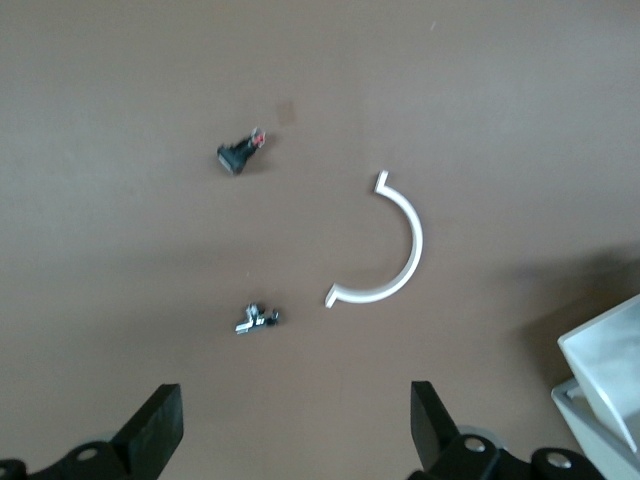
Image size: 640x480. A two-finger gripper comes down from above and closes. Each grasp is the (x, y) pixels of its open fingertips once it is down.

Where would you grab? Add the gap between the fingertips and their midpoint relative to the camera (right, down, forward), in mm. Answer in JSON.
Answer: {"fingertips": [[400, 259], [420, 268]], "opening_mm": 31, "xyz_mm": [121, 27, 538]}

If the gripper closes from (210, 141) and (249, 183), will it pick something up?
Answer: Yes

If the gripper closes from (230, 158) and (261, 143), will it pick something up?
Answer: No

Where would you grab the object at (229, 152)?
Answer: [[233, 137], [258, 164]]

